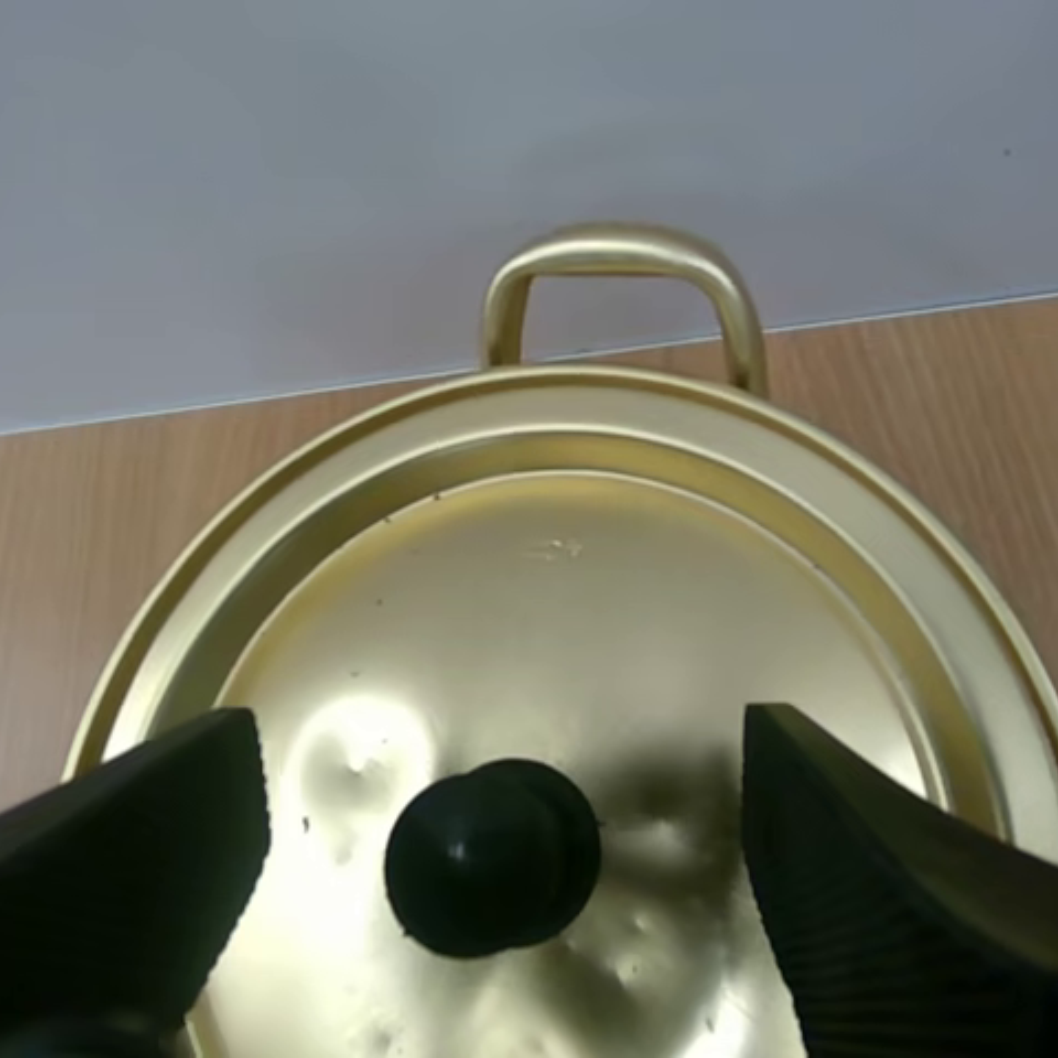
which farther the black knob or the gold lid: the gold lid
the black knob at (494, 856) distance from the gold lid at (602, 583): 5.3 centimeters
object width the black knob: 3.3 centimeters
